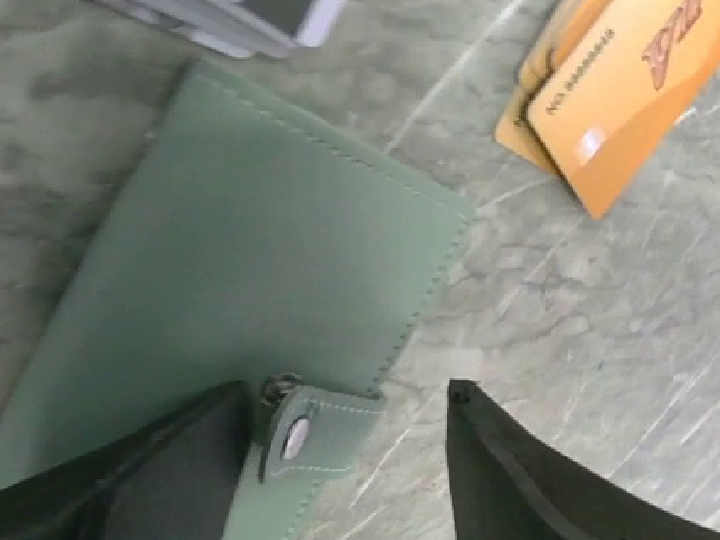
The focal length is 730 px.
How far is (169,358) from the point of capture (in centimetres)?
13.9

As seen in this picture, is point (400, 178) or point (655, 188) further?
point (655, 188)

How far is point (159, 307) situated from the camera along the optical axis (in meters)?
0.134

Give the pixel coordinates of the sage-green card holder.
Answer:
(250, 262)

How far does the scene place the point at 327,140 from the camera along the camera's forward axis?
0.141m

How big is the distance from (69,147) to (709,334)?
0.283m

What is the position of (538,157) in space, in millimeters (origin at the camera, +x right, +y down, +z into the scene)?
(46, -29, 189)

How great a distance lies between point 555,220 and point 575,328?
52mm

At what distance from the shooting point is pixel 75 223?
0.124 m

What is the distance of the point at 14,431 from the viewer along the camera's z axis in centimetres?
12.7

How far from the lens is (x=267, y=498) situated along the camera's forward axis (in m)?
0.161

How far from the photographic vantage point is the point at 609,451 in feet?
1.015

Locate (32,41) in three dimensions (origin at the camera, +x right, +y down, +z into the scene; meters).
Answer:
(-0.048, -0.033, 0.107)

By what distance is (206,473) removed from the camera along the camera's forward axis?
130 millimetres

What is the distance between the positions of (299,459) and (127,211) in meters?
0.066

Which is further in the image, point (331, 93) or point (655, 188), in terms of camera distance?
point (655, 188)

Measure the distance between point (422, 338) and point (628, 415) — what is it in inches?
5.92
